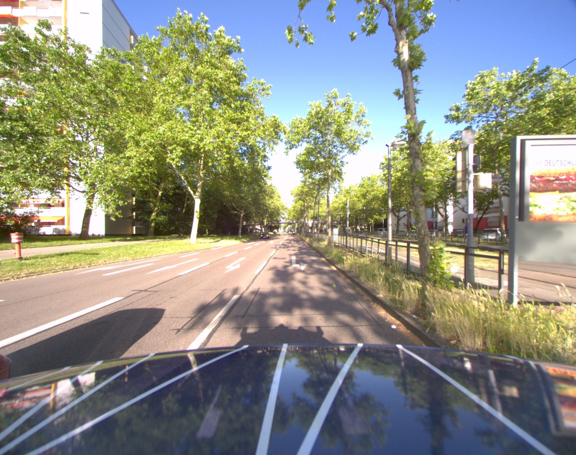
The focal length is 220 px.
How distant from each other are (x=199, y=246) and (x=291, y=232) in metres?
57.8

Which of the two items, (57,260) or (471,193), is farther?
(57,260)

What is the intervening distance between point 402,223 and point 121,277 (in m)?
80.4

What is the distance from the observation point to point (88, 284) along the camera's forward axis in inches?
299

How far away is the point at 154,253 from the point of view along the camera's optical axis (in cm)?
1559

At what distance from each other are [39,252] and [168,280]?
11689mm

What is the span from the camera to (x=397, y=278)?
5.68 meters

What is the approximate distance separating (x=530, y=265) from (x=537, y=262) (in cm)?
15

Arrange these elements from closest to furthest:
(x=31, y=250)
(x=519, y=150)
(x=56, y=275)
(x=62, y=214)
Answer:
(x=519, y=150), (x=56, y=275), (x=31, y=250), (x=62, y=214)

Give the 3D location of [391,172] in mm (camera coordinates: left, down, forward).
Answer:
(-3611, -1929, 7930)

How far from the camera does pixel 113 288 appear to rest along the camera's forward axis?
7.09m

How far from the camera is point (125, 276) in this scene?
349 inches

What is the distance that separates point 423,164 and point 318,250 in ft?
37.1

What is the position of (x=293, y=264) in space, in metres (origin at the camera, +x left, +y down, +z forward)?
(-0.22, 1.83, 10.90)

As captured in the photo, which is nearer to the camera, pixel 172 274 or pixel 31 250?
pixel 172 274

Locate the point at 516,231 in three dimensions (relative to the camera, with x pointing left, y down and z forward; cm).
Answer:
(-333, 5, 329)

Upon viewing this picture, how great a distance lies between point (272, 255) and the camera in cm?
1533

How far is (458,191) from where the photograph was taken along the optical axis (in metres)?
5.80

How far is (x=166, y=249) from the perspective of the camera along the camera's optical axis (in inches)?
703

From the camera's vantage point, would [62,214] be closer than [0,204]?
No

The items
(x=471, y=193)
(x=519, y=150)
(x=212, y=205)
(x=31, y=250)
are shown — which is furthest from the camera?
(x=212, y=205)

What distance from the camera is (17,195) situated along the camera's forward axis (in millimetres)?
14289

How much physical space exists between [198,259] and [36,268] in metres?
7.00
